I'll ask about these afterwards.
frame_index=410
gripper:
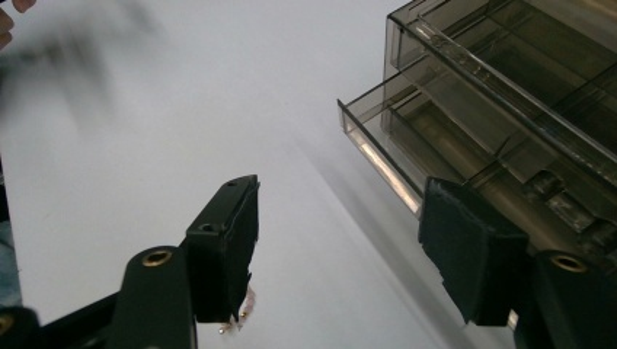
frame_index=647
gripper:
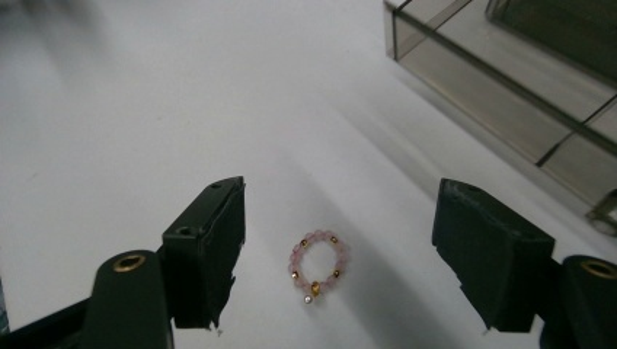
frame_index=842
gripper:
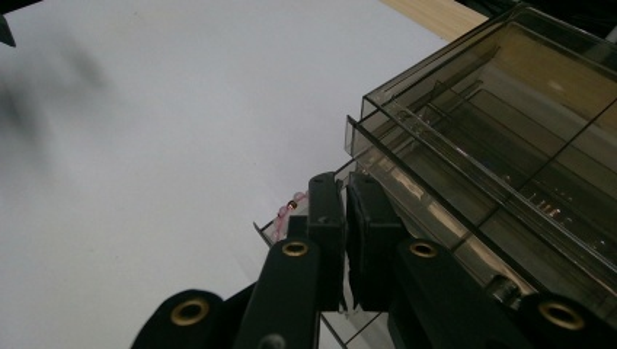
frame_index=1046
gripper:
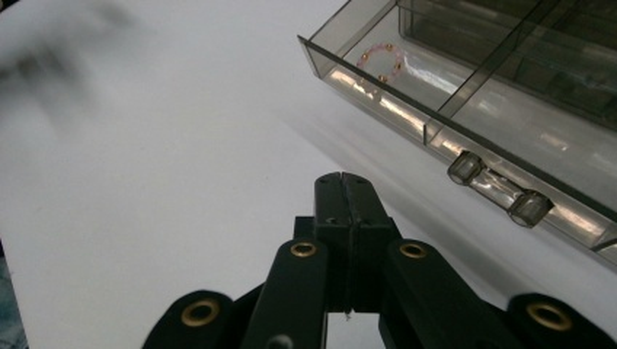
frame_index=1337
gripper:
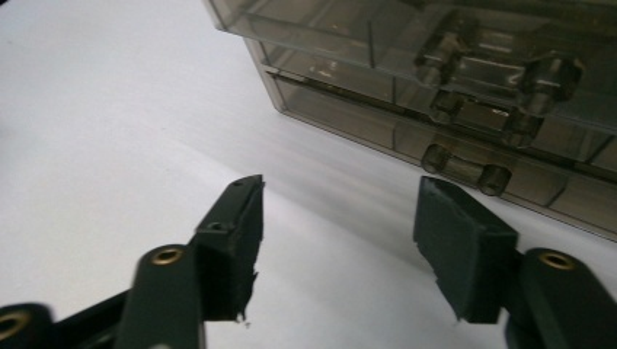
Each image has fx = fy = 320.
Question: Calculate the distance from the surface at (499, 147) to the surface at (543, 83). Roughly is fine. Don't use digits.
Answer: Six centimetres.

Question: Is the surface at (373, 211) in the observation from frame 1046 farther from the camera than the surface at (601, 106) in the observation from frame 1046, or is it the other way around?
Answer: The surface at (601, 106) in the observation from frame 1046.

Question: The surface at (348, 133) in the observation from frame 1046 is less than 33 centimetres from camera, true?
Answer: Yes.

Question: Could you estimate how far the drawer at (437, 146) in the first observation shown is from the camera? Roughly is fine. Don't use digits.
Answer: Nineteen centimetres.

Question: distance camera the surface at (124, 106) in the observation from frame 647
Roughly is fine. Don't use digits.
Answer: Twenty-two centimetres.

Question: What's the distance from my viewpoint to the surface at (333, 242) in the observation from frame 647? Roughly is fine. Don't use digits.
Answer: Fifteen centimetres.

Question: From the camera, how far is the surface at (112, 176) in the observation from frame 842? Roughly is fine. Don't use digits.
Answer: Twenty-eight centimetres.

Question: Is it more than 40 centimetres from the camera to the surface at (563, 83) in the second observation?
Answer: No.

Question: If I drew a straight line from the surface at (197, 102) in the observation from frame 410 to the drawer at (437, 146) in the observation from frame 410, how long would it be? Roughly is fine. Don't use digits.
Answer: Twenty-two centimetres.

